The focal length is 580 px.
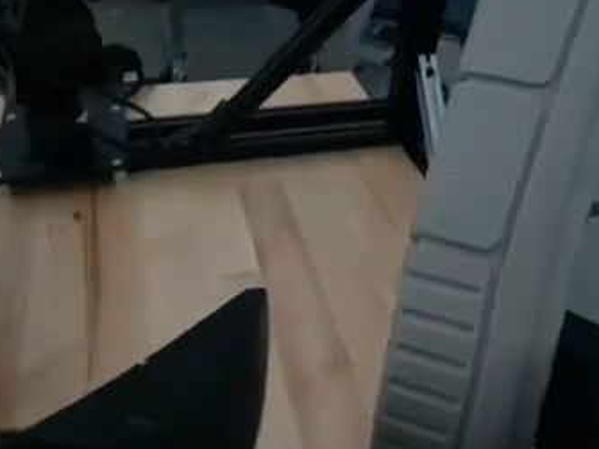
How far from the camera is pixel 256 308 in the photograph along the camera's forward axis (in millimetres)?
97

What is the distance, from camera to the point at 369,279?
49.7cm

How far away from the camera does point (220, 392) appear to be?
7.6 cm

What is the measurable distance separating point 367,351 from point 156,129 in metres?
0.348

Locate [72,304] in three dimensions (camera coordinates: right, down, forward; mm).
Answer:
(-178, 63, 466)

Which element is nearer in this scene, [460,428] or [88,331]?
[460,428]

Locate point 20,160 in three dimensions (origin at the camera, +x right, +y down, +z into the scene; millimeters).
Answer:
(-266, -62, 568)

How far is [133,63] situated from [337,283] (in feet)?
1.441

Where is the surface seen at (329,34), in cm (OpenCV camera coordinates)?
(3.0, -18.4, 56.1)

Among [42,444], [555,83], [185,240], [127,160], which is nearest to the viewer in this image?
[42,444]

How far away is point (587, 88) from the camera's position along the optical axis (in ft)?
0.214

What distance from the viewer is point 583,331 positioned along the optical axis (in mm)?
82

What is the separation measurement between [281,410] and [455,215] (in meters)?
0.353

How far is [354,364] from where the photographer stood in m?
0.429

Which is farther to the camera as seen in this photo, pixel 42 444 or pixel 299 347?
pixel 299 347

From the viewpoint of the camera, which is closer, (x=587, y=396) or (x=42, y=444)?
(x=42, y=444)

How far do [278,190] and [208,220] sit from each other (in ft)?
0.264

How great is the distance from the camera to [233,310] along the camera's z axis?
0.097 m

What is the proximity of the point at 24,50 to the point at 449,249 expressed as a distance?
0.512 m

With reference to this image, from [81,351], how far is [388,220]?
0.958 feet

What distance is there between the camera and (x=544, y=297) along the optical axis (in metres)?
0.069

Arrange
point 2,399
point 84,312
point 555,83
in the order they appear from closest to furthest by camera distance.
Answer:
1. point 555,83
2. point 2,399
3. point 84,312

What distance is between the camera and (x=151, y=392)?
0.068m
